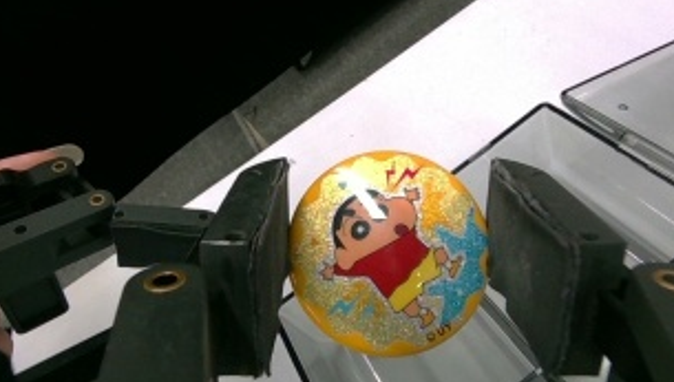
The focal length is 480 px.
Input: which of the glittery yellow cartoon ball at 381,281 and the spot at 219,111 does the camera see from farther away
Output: the spot at 219,111
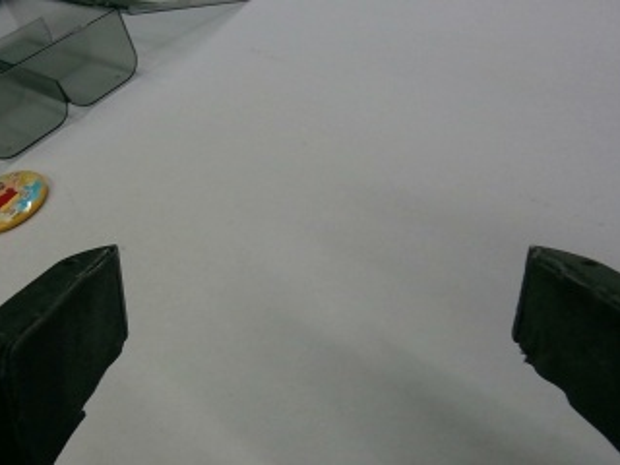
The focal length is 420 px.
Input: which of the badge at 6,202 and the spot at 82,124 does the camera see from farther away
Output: the spot at 82,124
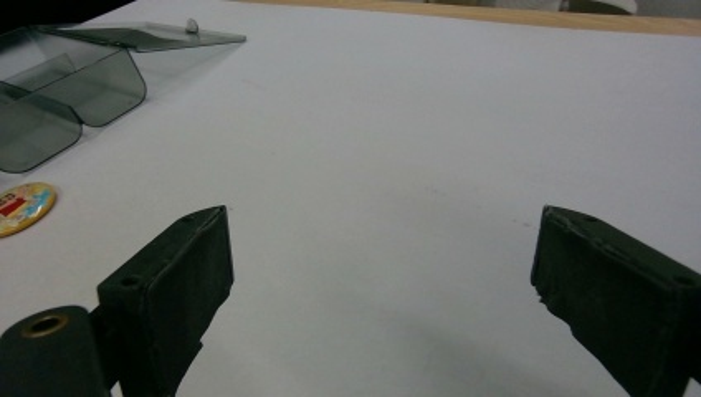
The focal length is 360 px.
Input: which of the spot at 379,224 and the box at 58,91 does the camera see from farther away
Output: the box at 58,91
